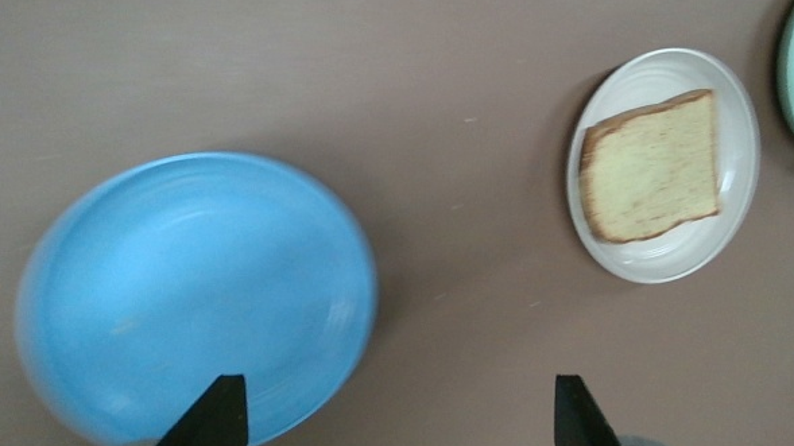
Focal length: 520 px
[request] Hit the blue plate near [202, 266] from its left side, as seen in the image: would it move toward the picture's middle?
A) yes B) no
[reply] A
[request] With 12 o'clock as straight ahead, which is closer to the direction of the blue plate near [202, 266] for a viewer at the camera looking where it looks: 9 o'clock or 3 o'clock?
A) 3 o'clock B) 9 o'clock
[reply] B
